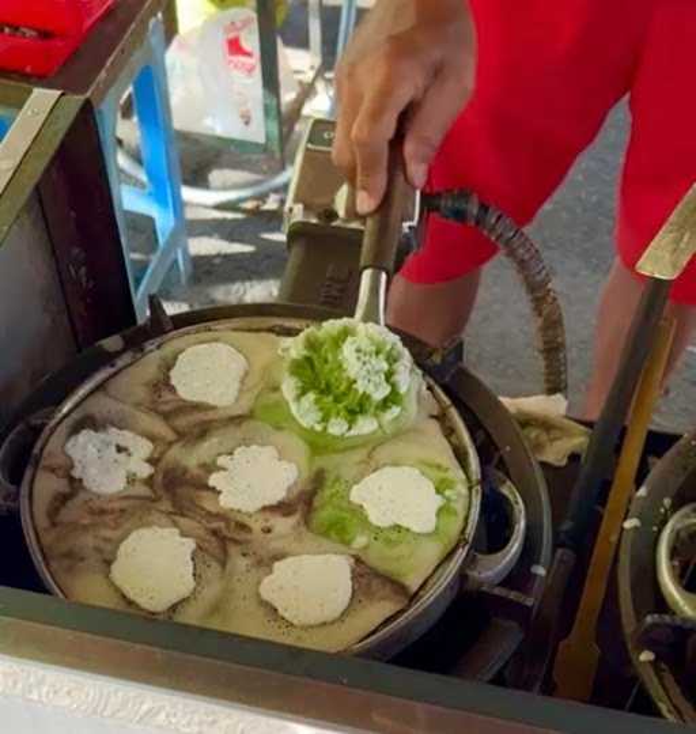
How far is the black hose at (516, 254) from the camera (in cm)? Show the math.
Edges: (430, 193), (564, 396)
Actual size ≈ 20.8 cm
Size in pixels = √((564 - 430)² + (396 - 193)²) = 243 px
Focal length ≈ 1160 px
Distance from the camera = focal length · actual size / size in pixels = 1160 · 20.8 / 243 = 99.3 cm
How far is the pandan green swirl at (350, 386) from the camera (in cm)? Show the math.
Edges: (282, 378), (419, 378)
Actual size ≈ 9.4 cm
Size in pixels = 419 - 282 = 137 px
Distance from the camera = focal length · actual size / size in pixels = 1160 · 9.4 / 137 = 79.6 cm
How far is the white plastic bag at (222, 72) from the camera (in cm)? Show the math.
Edges: (235, 5), (235, 140)
Actual size ≈ 23.5 cm
Size in pixels = 140 - 5 = 135 px
Distance from the camera = focal length · actual size / size in pixels = 1160 · 23.5 / 135 = 201.9 cm
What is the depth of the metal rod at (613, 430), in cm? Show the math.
Edges: (659, 279), (569, 548)
Actual size ≈ 19.1 cm
Size in pixels = √((659 - 569)² + (548 - 279)²) = 284 px
Distance from the camera = focal length · actual size / size in pixels = 1160 · 19.1 / 284 = 78.0 cm
